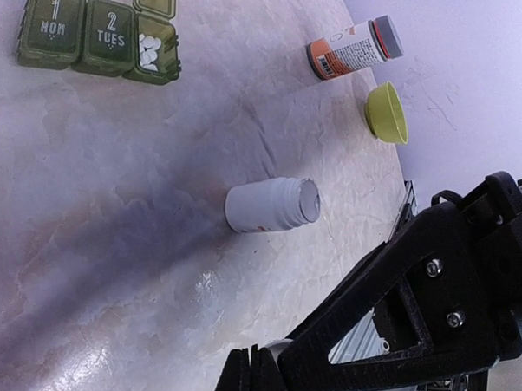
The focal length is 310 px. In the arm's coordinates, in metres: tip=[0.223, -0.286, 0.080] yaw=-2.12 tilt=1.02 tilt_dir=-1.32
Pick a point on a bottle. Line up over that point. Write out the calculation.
Bottle: at (368, 43)
Spot straight below the gripper: (249, 360)
Offset right in the image ≈ 0.197 m
Offset up in the image ≈ 0.261 m
Image right, in the arm's axes = (cos(yaw), sin(yaw)) = (cos(-2.12), sin(-2.12)) = (-0.522, -0.853)
Image up, in the arm's axes = (-sin(yaw), cos(yaw)) = (0.853, -0.522)
Move = offset right · image right + offset up · image up = 0.197 · (-0.522, -0.853) + 0.261 · (0.853, -0.522) = (0.120, -0.304) m
New position = tip + move = (0.223, -0.286) + (0.120, -0.304) = (0.343, -0.590) m
Distance to move = √(0.120² + (-0.304)²) = 0.327 m
Lined up already (within 0.02 m)? 0.327 ≥ 0.02, so no
